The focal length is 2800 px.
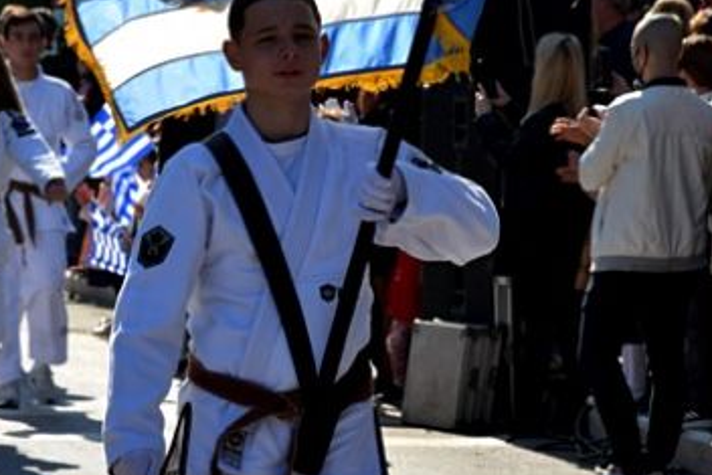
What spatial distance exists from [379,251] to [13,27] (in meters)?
3.99

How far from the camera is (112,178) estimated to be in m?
17.3

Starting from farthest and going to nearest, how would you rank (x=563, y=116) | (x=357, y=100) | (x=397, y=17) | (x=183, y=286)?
(x=357, y=100) > (x=563, y=116) > (x=397, y=17) > (x=183, y=286)

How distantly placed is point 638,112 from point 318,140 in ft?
17.4

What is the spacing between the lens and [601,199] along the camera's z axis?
439 inches

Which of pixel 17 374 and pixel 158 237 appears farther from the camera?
pixel 17 374

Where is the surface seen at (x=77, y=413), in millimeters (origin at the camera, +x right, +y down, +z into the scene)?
(-1379, 872, 13848)

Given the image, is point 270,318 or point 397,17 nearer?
point 270,318

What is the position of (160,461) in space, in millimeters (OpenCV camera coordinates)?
(-392, 451, 5615)

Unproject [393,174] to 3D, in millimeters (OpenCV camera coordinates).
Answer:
(77, -129, 5769)

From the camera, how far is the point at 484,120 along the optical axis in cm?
1309

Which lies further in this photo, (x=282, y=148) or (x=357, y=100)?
(x=357, y=100)

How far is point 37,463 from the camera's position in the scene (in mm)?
11886

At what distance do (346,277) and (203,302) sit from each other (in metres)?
0.31

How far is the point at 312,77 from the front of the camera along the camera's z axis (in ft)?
19.1

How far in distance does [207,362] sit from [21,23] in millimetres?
8871

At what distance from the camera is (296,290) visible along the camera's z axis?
568 centimetres

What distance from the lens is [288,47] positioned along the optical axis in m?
5.75

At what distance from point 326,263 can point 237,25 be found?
55cm

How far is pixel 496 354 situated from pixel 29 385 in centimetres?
270

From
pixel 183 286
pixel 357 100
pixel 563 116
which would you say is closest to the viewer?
pixel 183 286

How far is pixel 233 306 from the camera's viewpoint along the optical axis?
5.71 metres

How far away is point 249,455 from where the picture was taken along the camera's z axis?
5685 mm
